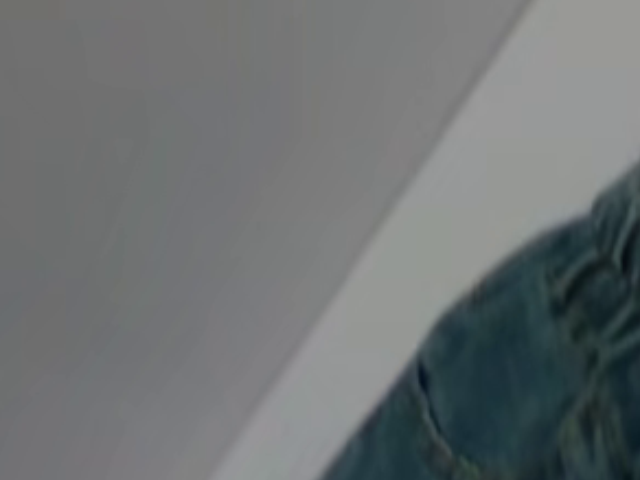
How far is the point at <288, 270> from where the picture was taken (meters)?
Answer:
0.503 m
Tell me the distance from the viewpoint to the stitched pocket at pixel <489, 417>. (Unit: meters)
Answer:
0.346 m
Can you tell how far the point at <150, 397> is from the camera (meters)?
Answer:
0.541 m
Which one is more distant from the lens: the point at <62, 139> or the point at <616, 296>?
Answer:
The point at <62, 139>
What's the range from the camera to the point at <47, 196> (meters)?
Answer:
0.460 m
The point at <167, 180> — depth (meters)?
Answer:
0.465 m
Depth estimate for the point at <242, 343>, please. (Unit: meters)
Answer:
0.527 m
